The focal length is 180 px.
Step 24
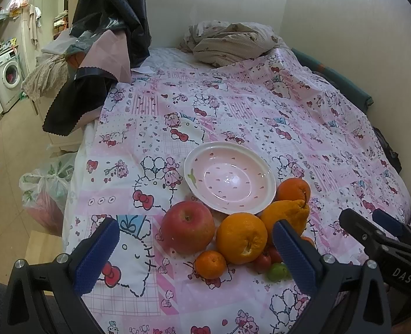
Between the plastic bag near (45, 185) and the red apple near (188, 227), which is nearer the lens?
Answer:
the red apple
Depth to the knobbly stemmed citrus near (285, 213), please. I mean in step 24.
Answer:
26.1 cm
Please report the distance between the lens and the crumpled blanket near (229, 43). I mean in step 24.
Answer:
81.6 cm
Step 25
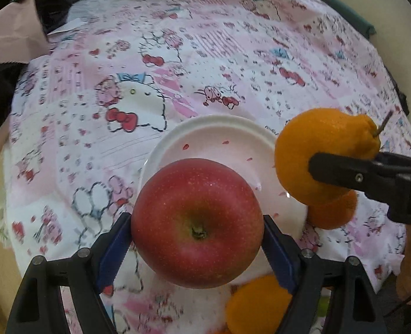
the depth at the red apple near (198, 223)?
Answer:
8.0 cm
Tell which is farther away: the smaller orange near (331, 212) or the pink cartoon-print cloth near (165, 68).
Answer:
the pink cartoon-print cloth
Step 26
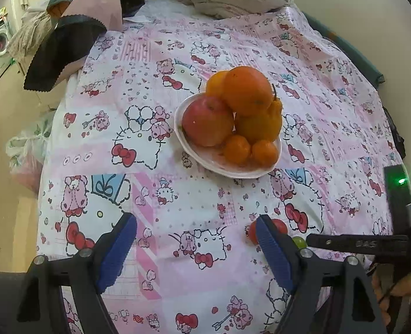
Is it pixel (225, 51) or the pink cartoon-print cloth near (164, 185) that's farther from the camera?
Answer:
pixel (225, 51)
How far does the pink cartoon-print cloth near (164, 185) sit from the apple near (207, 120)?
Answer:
10.9 cm
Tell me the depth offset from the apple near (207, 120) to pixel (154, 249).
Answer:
-5.2 cm
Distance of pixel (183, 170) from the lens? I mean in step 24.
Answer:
37.7 cm
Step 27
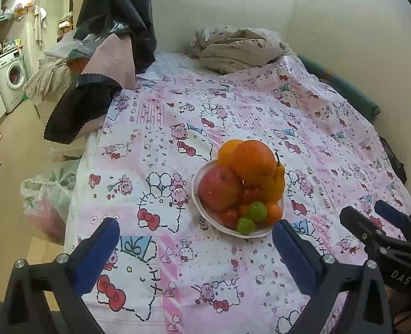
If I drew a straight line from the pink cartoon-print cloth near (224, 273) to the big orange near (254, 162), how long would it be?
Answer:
18.1 cm
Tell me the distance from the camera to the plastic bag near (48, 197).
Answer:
49.6 cm
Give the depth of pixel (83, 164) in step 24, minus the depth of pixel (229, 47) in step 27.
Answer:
-48.9 cm
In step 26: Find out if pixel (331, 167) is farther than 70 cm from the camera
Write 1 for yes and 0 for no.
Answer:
0
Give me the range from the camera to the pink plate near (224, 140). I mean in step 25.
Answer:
23.7 cm
